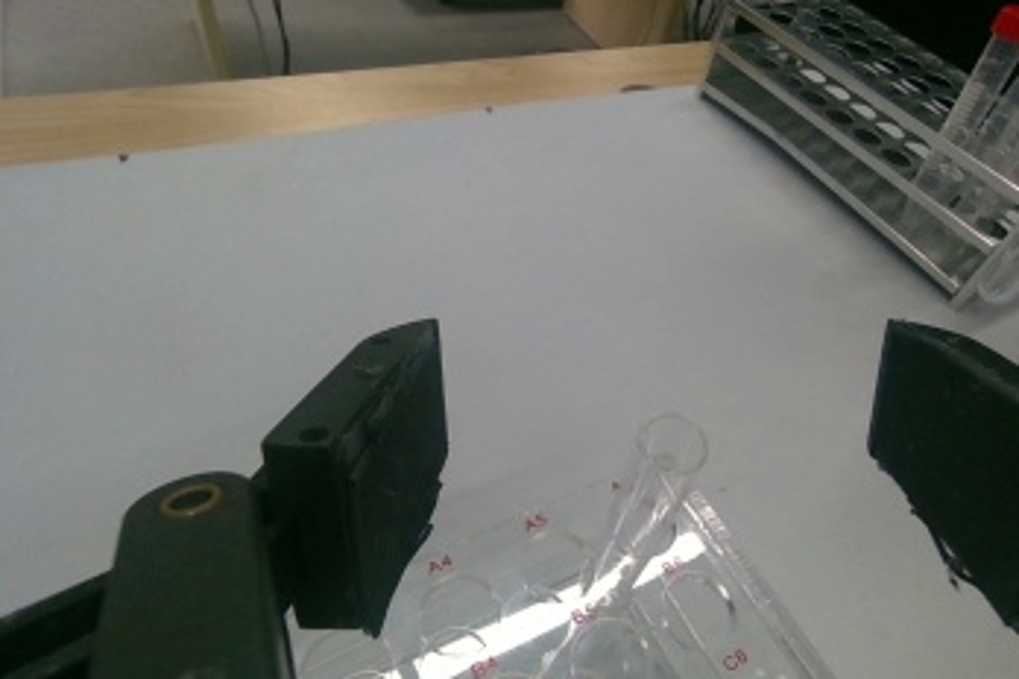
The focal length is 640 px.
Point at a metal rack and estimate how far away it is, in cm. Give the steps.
Pixel: (786, 80)
Endpoints: (840, 194), (947, 66)
Apparent span = sqrt((947 - 840)^2 + (194 - 66)^2) = 167 px
Real span: about 10.8 cm
Distance from the camera = focal length * real span / apparent span = 640 * 10.8 / 167 = 41.4 cm
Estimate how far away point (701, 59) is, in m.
0.564
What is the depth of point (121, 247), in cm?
27.6
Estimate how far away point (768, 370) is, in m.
0.301
